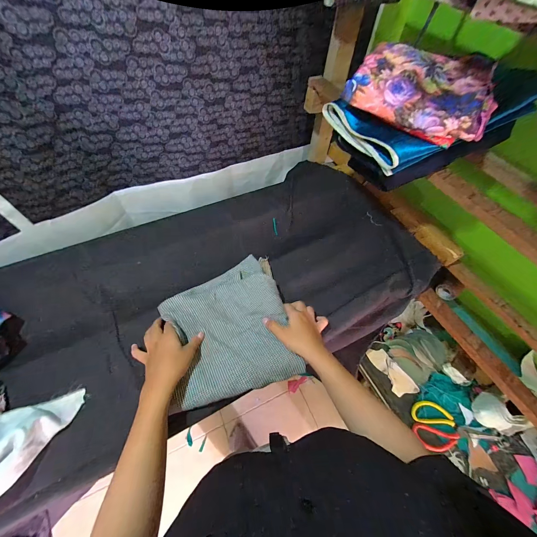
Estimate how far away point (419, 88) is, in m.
0.417
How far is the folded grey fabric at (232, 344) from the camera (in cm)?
47.8
